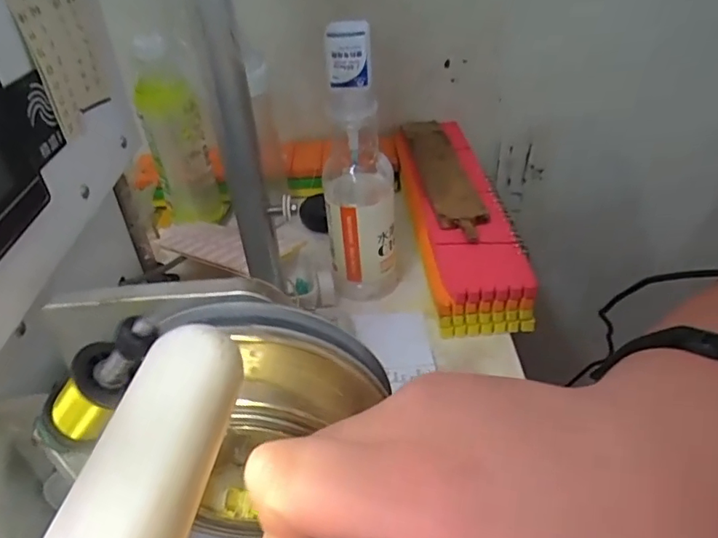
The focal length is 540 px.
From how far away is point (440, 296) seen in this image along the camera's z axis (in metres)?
0.47

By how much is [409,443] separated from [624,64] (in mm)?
660

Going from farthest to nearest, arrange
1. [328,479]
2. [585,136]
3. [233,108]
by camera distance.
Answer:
[585,136] → [233,108] → [328,479]

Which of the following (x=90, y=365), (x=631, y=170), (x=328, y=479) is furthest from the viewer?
(x=631, y=170)

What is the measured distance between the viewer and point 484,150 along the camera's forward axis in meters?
0.73

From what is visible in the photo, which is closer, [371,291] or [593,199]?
[371,291]

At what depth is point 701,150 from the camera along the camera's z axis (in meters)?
0.85

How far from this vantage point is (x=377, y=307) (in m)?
0.51

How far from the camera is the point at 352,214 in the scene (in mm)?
463

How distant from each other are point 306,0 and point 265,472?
743mm

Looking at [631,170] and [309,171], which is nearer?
[309,171]

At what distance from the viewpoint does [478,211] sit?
0.52 meters

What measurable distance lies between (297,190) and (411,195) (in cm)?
16.9

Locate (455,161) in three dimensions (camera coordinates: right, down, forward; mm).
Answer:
(104, -117, 601)

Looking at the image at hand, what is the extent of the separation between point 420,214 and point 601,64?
0.32m

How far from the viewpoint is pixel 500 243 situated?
1.635ft

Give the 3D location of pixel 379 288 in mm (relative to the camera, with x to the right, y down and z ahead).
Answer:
(18, 19, 511)

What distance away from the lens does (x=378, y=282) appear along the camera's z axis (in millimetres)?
508

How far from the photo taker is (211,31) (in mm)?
306

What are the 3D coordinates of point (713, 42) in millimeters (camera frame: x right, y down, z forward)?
(453, -290, 730)

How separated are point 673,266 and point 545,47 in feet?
1.60

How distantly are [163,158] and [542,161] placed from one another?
1.598 feet

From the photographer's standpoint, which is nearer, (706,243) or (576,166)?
(576,166)
